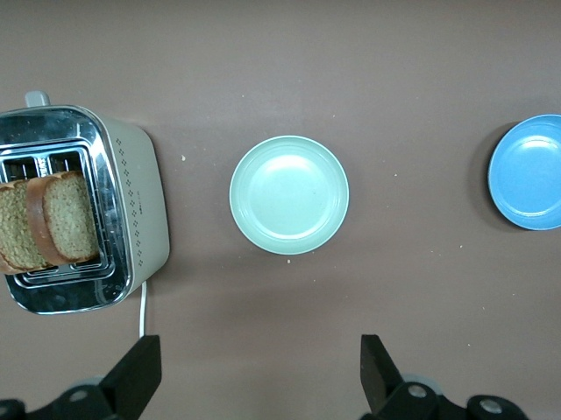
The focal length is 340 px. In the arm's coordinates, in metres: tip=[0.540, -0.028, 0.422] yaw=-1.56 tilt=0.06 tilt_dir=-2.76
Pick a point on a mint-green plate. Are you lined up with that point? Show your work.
Mint-green plate: pixel (289, 187)
Spot straight below the gripper: (272, 214)
Error right in the picture ~ 0.030 m
Error up in the picture ~ 0.046 m
Picture right, in the arm's axes = (cos(yaw), sin(yaw)) = (cos(-1.56), sin(-1.56)) = (0.011, -1.000)
Picture up, in the arm's axes = (-sin(yaw), cos(yaw)) = (1.000, 0.011)
Move = error right * picture right + error up * picture up = 0.030 * (0.011, -1.000) + 0.046 * (1.000, 0.011) = (0.046, -0.029) m
Target = tip + move = (0.540, -0.028) + (0.046, -0.029) = (0.586, -0.057) m
Length of the move = sqrt(0.046**2 + (-0.029)**2) = 0.054 m
Lined up (within 0.02 m)? 0.054 >= 0.02, so no
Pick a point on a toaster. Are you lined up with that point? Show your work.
Toaster: pixel (47, 139)
Spot straight below the gripper: (272, 214)
Error right in the picture ~ -0.254 m
Error up in the picture ~ 0.119 m
Picture right, in the arm's axes = (cos(yaw), sin(yaw)) = (cos(-1.56), sin(-1.56)) = (0.011, -1.000)
Picture up, in the arm's axes = (-sin(yaw), cos(yaw)) = (1.000, 0.011)
Move = error right * picture right + error up * picture up = -0.254 * (0.011, -1.000) + 0.119 * (1.000, 0.011) = (0.116, 0.255) m
Target = tip + move = (0.540, -0.028) + (0.116, 0.255) = (0.656, 0.227) m
Length of the move = sqrt(0.116**2 + 0.255**2) = 0.280 m
Lined up (within 0.02 m)? 0.280 >= 0.02, so no
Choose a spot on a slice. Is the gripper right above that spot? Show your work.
Slice: pixel (59, 209)
Spot straight below the gripper: (272, 214)
Error right in the picture ~ -0.233 m
Error up in the picture ~ 0.041 m
Picture right, in the arm's axes = (cos(yaw), sin(yaw)) = (cos(-1.56), sin(-1.56)) = (0.011, -1.000)
Picture up, in the arm's axes = (-sin(yaw), cos(yaw)) = (1.000, 0.011)
Move = error right * picture right + error up * picture up = -0.233 * (0.011, -1.000) + 0.041 * (1.000, 0.011) = (0.038, 0.233) m
Target = tip + move = (0.540, -0.028) + (0.038, 0.233) = (0.578, 0.205) m
Length of the move = sqrt(0.038**2 + 0.233**2) = 0.236 m
Lined up (within 0.02 m)? 0.236 >= 0.02, so no
